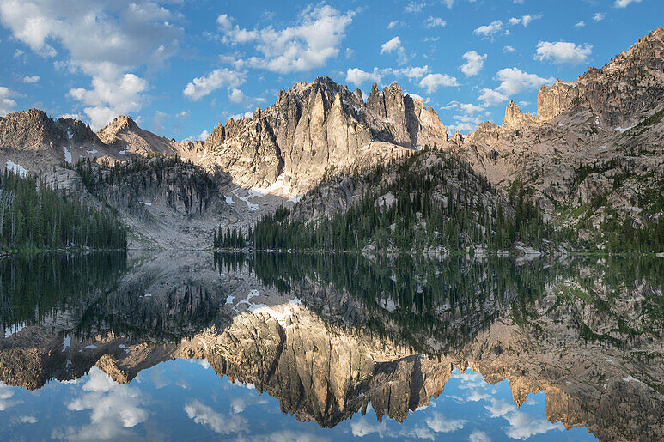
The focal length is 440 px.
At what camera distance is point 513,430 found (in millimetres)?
11041

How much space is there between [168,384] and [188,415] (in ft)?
11.1

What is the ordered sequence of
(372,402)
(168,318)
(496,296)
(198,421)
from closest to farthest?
(198,421), (372,402), (168,318), (496,296)

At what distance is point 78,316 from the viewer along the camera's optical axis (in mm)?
25266

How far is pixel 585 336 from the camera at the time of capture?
22.1 m

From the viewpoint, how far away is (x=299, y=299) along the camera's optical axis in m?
38.7

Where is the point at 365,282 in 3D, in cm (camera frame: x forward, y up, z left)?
(5358, -776, -400)

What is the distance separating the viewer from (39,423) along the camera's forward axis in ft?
32.2

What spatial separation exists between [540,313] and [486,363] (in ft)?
45.4

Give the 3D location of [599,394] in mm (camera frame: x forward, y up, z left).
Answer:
(13566, -5328, -8092)

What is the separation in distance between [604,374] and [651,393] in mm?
2161

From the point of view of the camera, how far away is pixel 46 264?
70.1 meters

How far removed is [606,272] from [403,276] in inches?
1464

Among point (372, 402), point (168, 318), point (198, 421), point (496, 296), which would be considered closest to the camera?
point (198, 421)

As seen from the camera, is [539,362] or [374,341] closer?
[539,362]

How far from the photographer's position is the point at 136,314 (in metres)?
27.9

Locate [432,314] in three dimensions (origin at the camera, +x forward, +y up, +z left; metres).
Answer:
(28.50, -6.17, -6.46)

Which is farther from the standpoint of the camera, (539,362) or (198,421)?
(539,362)

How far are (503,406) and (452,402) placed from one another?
1457 mm

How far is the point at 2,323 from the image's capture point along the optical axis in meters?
20.8

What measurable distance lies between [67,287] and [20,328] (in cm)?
2021

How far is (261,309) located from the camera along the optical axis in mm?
32945

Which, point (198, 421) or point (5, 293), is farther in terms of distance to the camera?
point (5, 293)
